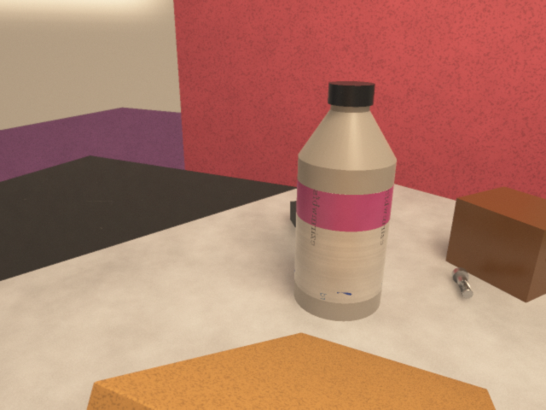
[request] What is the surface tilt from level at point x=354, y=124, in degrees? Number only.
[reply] 57
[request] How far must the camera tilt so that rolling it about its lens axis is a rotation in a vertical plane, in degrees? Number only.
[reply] 21
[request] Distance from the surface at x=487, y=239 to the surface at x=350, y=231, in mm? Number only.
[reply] 142
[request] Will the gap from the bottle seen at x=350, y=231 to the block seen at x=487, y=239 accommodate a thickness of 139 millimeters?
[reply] No.
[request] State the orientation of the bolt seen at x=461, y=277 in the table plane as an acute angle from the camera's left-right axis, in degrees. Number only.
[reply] 79
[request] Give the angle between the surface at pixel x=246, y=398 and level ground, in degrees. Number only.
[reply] 31
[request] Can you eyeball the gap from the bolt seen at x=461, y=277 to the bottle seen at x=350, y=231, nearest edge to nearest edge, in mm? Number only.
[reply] 62
